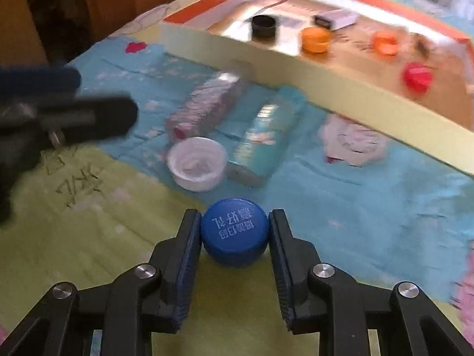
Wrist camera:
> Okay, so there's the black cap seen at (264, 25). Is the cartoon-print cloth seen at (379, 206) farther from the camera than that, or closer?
Closer
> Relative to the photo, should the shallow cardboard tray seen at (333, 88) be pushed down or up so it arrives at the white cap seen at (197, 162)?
Down
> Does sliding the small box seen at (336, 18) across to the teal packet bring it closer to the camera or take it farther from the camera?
Closer
